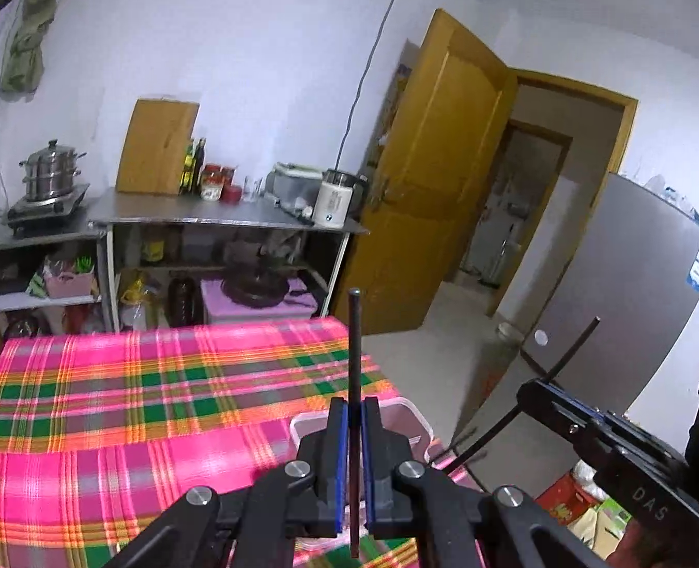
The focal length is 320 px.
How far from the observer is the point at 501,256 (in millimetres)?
3831

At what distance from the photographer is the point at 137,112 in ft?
3.408

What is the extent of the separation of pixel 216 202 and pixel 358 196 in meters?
0.630

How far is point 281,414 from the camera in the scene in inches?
17.63

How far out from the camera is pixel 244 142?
55.40 inches

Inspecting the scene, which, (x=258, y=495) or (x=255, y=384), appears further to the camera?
(x=255, y=384)

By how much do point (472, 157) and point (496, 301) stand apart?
71.07 inches

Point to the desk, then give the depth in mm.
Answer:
(127,403), 361 mm

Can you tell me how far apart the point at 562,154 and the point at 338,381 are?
3003 millimetres

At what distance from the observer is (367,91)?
1566 mm

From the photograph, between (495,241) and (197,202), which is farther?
(495,241)

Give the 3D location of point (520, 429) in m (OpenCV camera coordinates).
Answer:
(0.698, 0.570, 1.053)

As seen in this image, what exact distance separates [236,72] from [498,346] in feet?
8.807

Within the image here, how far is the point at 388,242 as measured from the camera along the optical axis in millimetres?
1708

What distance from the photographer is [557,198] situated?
239.3 cm

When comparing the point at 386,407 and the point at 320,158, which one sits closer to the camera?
the point at 386,407

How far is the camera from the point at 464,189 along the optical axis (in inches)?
71.60

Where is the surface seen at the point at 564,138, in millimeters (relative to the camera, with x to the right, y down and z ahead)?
(1965, -1444, 2239)
